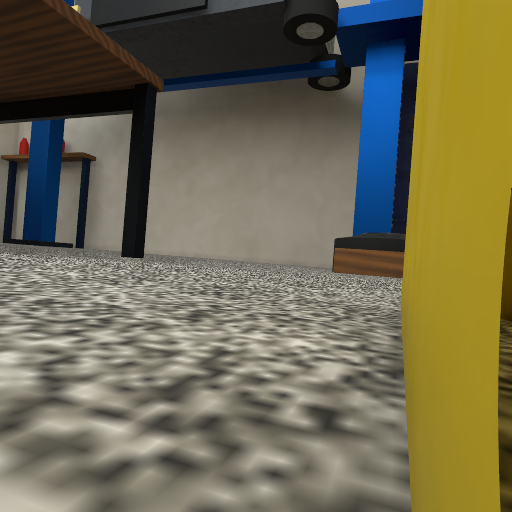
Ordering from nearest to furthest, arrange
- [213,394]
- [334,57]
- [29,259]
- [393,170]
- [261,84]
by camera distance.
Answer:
[213,394]
[29,259]
[393,170]
[334,57]
[261,84]

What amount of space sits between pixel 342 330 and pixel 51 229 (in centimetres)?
427.7

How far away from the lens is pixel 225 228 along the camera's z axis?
12.772 ft

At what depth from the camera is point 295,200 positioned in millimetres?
3641

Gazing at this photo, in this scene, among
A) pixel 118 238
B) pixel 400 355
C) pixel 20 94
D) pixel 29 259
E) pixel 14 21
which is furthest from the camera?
pixel 118 238

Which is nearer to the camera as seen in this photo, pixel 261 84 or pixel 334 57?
pixel 334 57

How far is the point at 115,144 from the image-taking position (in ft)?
14.541

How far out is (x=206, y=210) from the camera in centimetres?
397.8

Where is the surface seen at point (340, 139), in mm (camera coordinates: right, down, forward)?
(783, -1080, 3508)

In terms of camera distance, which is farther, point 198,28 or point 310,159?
point 310,159

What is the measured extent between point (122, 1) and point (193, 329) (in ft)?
11.105

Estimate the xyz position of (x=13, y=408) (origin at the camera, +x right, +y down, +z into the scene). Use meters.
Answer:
(-0.055, 0.034, 0.085)

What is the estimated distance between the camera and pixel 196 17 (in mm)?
2633

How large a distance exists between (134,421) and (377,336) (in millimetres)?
158

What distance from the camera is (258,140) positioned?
3797 mm

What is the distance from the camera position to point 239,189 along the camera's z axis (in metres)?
3.852

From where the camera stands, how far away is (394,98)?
264.8cm

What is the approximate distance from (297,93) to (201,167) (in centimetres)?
122.0

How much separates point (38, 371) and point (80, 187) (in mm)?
4813

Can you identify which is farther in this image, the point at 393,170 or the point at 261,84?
the point at 261,84

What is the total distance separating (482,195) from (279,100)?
158.25 inches

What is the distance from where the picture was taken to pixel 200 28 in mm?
2757

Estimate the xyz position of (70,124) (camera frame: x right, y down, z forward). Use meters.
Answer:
(-2.299, -1.630, 4.690)
